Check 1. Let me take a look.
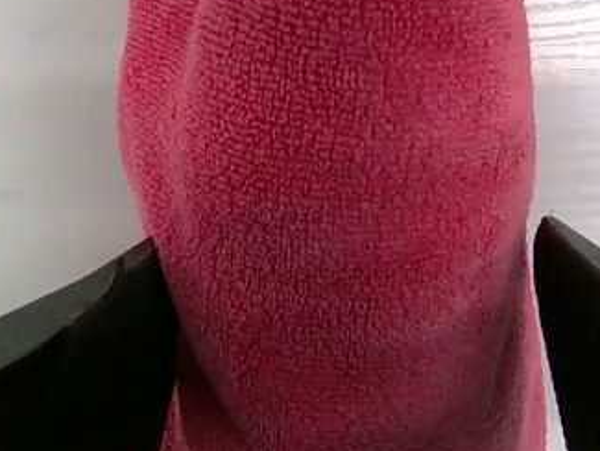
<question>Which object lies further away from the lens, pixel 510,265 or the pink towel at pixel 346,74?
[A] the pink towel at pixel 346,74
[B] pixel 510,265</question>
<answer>B</answer>
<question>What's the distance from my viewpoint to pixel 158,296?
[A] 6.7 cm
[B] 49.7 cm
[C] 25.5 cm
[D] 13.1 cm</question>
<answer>D</answer>
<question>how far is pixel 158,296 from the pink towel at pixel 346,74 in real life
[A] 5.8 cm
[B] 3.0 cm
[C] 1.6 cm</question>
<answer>A</answer>
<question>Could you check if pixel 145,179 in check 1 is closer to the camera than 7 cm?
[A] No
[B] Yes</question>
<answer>A</answer>
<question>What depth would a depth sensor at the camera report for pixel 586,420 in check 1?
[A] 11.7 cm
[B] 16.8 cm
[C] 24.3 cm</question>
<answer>A</answer>
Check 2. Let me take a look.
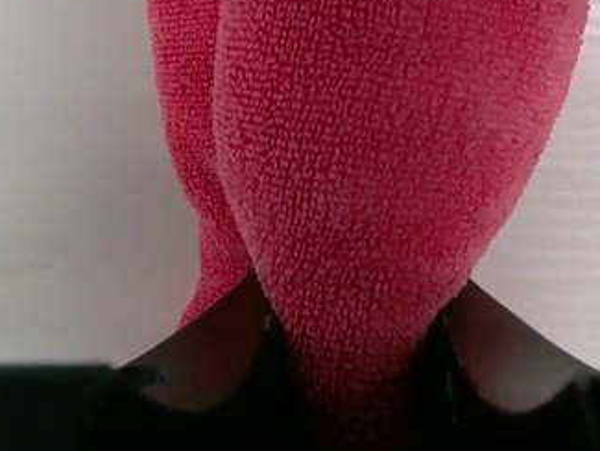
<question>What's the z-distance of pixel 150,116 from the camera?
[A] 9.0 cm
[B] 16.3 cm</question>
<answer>B</answer>
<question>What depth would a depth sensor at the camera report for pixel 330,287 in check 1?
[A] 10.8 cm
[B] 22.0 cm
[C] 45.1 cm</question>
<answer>A</answer>
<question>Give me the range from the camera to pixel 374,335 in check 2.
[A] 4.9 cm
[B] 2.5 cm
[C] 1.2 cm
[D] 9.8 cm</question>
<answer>D</answer>
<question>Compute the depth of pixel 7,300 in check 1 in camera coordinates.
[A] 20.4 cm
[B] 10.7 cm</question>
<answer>A</answer>
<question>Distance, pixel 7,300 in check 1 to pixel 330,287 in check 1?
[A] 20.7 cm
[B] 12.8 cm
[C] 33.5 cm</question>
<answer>B</answer>
